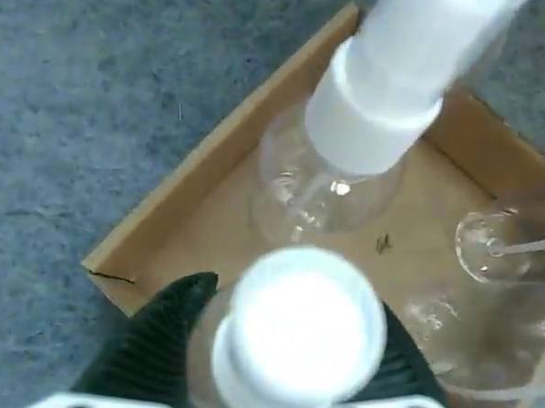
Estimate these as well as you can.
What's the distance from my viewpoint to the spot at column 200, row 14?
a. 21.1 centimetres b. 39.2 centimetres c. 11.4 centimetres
a
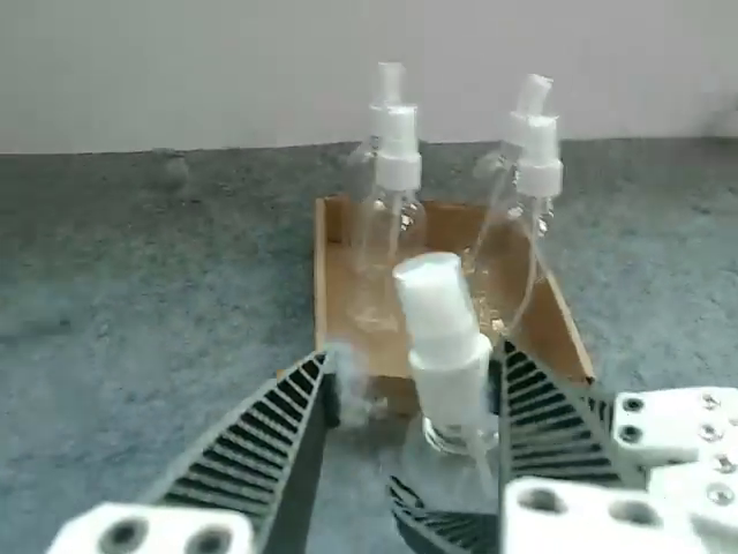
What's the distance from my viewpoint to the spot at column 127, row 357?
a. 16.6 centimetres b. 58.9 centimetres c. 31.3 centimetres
c
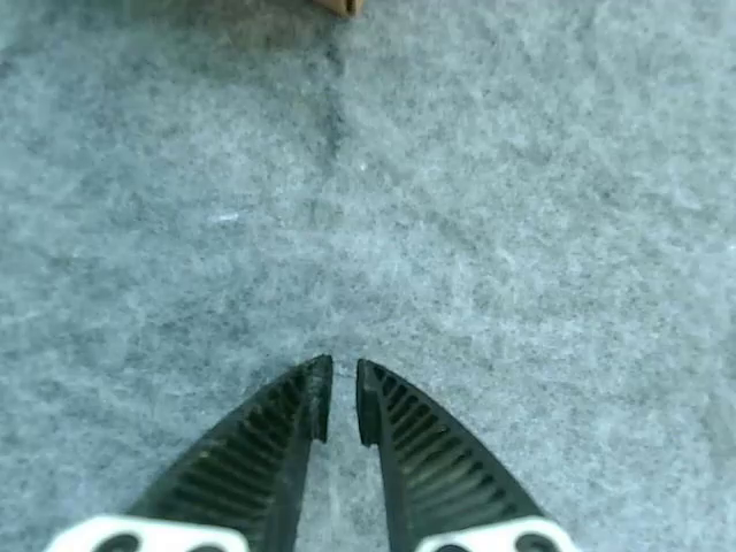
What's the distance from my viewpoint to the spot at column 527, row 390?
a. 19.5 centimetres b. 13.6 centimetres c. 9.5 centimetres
b
